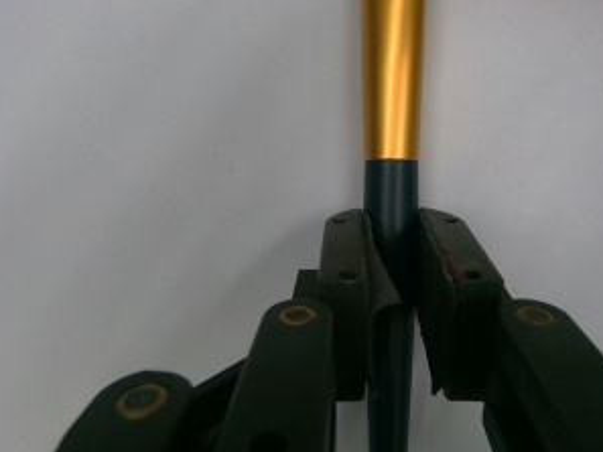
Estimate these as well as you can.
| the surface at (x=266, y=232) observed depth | 11.3 centimeters |
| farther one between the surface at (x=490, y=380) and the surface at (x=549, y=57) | The surface at (x=549, y=57) |
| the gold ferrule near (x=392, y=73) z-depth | 8.5 centimeters |
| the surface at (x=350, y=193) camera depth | 11.0 centimeters |
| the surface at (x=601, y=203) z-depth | 10.1 centimeters |
